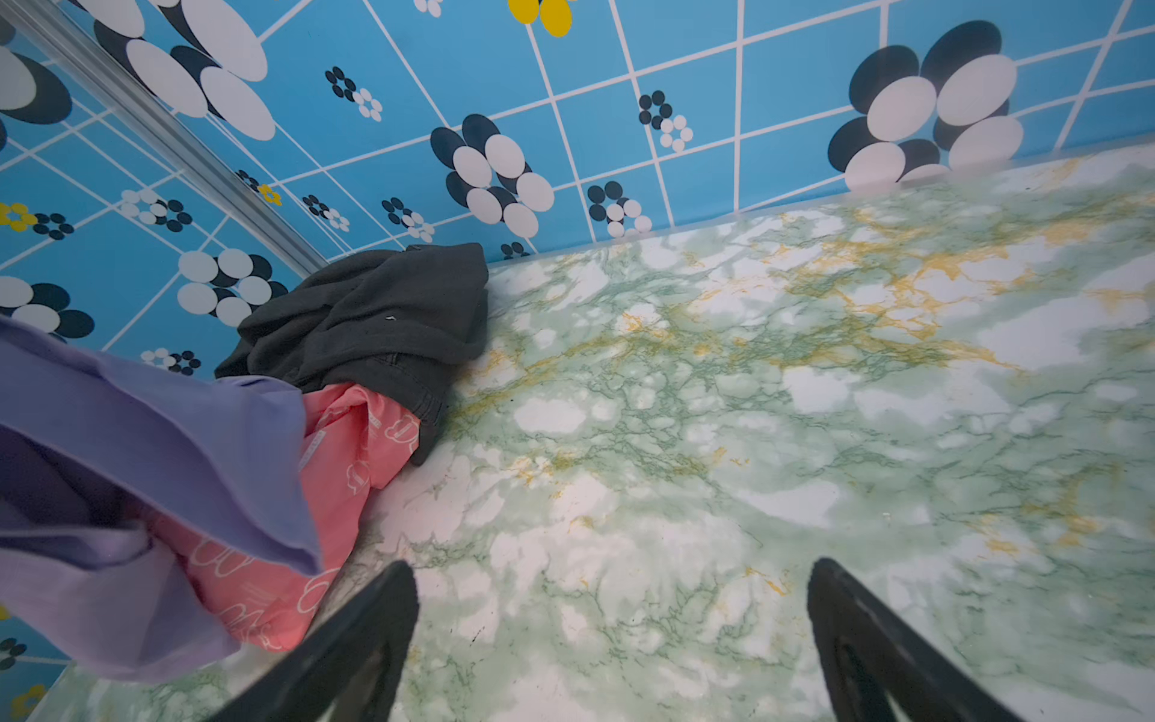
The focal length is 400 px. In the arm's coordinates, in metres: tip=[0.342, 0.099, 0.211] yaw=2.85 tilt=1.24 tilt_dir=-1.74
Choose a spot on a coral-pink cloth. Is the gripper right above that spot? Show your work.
Coral-pink cloth: at (358, 447)
Spot straight below the gripper: (729, 682)
Gap right in the picture ~ -0.321 m
Gap up in the picture ~ 0.185 m
Picture right, in the arm's axes = (cos(yaw), sin(yaw)) = (cos(2.85), sin(2.85)) = (-0.958, 0.287)
Picture up, in the arm's axes = (-sin(yaw), cos(yaw)) = (-0.287, -0.958)
Move = gap right * picture right + gap up * picture up = -0.321 * (-0.958, 0.287) + 0.185 * (-0.287, -0.958) = (0.254, -0.269) m
New position = tip + move = (0.342, 0.099) + (0.254, -0.269) = (0.596, -0.170) m
Distance to move = sqrt(0.254**2 + (-0.269)**2) = 0.370 m
Lined up (within 0.02 m)? 0.370 >= 0.02, so no
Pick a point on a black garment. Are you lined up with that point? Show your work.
Black garment: at (379, 324)
Spot straight below the gripper: (729, 682)
Gap right in the picture ~ -0.295 m
Gap up in the picture ~ 0.290 m
Picture right, in the arm's axes = (cos(yaw), sin(yaw)) = (cos(2.85), sin(2.85)) = (-0.958, 0.287)
Picture up, in the arm's axes = (-sin(yaw), cos(yaw)) = (-0.287, -0.958)
Move = gap right * picture right + gap up * picture up = -0.295 * (-0.958, 0.287) + 0.290 * (-0.287, -0.958) = (0.199, -0.362) m
New position = tip + move = (0.342, 0.099) + (0.199, -0.362) = (0.541, -0.263) m
Distance to move = sqrt(0.199**2 + (-0.362)**2) = 0.413 m
Lined up (within 0.02 m)? 0.413 >= 0.02, so no
